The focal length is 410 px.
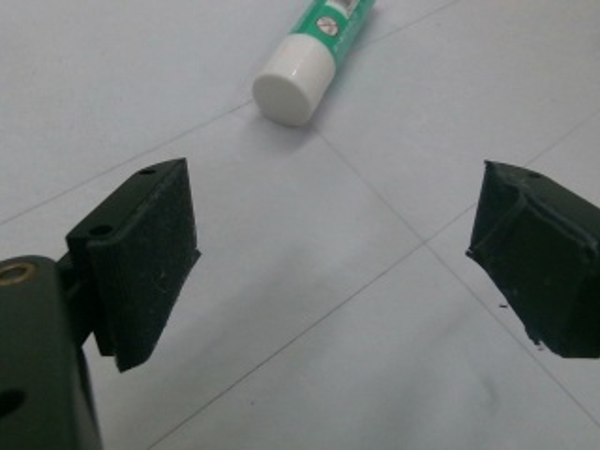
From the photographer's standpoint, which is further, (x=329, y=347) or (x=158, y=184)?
(x=329, y=347)

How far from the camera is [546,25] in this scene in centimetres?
20.6

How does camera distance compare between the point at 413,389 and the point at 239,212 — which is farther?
the point at 239,212

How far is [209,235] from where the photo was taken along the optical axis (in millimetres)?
144

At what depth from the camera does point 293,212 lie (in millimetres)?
149

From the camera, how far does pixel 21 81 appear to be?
17.7 cm

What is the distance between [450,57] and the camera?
19.2 cm

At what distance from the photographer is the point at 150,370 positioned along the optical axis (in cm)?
12.2

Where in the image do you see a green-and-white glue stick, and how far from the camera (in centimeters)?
(314, 57), 15.6 centimeters

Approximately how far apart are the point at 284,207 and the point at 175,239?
0.060 meters

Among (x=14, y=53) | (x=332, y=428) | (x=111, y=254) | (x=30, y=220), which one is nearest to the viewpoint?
(x=111, y=254)

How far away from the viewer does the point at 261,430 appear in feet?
0.375

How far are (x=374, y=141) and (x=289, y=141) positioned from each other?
3.5cm

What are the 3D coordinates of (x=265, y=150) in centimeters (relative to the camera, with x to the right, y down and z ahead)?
(-1.4, -3.0, 16.3)

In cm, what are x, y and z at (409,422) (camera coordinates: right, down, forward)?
(3.2, 5.7, 11.6)

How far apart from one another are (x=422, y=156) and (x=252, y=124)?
71 mm

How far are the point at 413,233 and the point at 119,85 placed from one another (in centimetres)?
13.9

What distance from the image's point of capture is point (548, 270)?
0.254 ft
